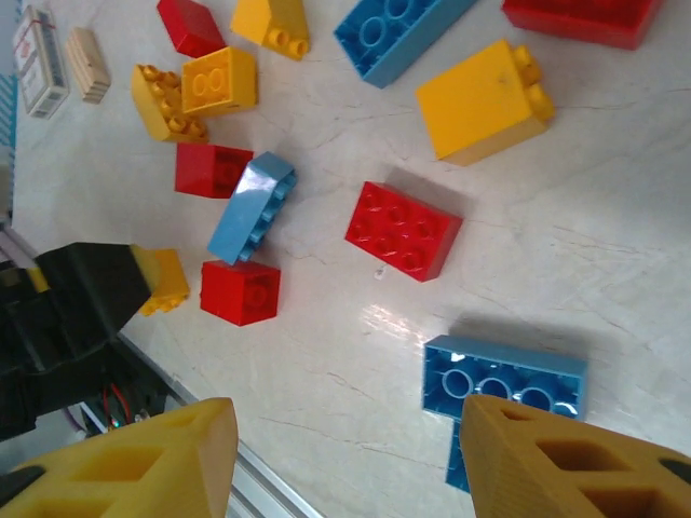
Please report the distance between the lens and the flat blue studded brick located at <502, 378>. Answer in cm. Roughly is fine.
The flat blue studded brick located at <502, 378> sits about 17 cm away.
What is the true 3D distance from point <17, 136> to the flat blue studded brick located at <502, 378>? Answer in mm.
591 mm or so.
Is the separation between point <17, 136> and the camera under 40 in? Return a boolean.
true
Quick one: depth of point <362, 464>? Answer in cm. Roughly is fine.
Around 25 cm.
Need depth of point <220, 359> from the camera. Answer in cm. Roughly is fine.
It's roughly 31 cm from the lens.
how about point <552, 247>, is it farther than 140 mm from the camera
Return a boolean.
true
